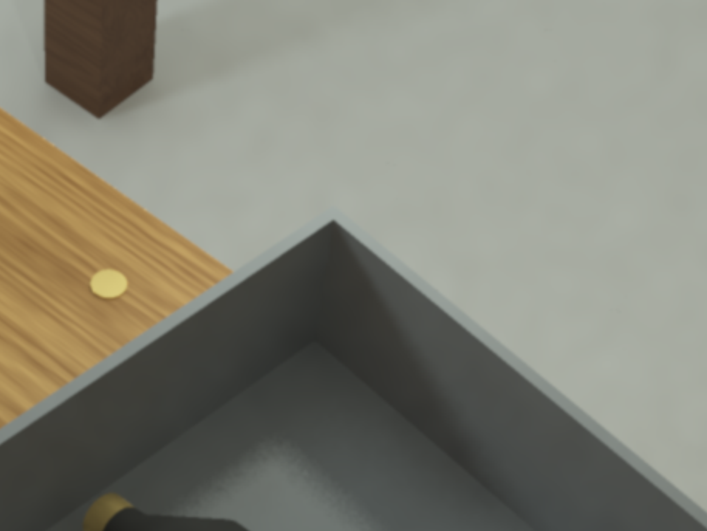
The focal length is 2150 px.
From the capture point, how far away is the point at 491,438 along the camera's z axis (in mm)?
1286

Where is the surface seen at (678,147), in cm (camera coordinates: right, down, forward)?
(42.8, -15.5, 285.4)

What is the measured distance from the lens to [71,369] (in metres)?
1.35

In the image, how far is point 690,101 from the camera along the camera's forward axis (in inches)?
114.72

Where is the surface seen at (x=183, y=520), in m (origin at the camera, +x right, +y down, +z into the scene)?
(-0.095, 0.142, 1.192)

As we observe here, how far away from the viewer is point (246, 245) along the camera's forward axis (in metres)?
2.66

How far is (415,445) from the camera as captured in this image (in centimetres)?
133.3

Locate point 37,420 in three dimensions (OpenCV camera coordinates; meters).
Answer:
(-0.173, 0.085, 1.172)

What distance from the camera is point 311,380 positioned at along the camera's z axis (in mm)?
1357

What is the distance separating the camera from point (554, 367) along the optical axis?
8.496 feet

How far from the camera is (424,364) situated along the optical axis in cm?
129.8

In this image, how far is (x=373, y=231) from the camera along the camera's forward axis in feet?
8.86
